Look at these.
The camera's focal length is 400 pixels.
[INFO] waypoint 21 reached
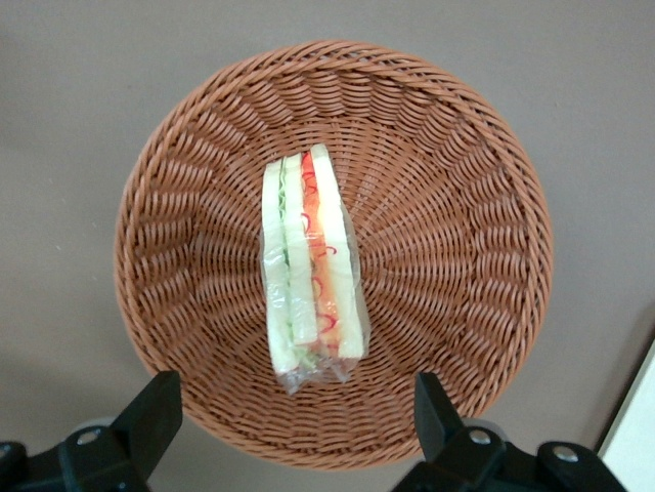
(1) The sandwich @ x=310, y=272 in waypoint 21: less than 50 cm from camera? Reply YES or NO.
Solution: YES
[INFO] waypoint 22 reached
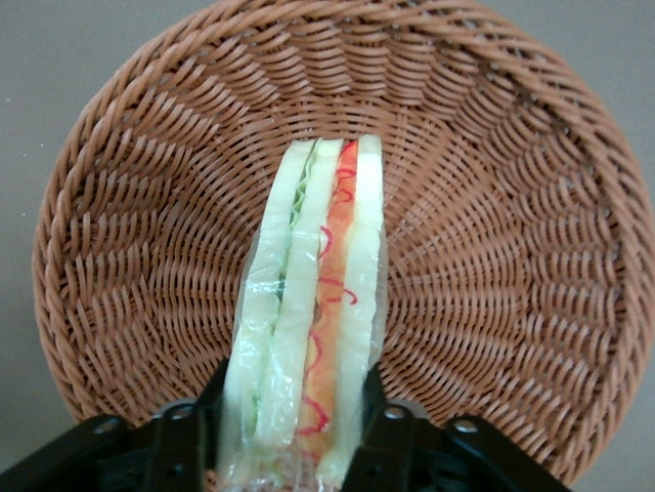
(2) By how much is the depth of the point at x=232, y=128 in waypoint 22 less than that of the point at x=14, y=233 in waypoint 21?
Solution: 10.3 cm
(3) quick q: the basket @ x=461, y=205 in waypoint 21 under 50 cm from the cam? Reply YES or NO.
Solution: YES
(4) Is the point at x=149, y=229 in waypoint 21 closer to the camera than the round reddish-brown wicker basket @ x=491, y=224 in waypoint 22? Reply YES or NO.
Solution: NO
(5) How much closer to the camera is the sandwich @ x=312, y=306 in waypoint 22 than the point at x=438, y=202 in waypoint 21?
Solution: 15.0 cm
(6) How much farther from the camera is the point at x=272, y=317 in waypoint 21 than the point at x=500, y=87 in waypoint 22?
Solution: 3.6 cm
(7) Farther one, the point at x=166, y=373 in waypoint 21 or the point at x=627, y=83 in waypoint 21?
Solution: the point at x=627, y=83 in waypoint 21
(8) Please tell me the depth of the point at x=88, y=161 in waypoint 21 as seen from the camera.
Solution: 30.6 cm
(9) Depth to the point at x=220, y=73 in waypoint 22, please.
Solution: 18.2 cm
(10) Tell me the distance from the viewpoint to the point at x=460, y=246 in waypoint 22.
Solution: 22.0 cm
